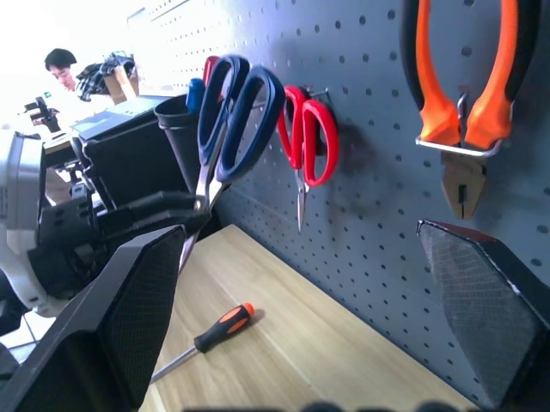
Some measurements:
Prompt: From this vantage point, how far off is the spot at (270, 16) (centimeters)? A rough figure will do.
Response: 31cm.

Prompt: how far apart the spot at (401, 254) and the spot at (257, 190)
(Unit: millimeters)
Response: 275mm.

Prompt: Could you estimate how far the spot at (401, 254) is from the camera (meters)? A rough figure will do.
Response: 0.30m.

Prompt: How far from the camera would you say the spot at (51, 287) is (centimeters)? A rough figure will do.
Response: 20cm.

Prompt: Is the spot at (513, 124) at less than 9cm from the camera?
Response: No.

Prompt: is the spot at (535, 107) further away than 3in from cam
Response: Yes.

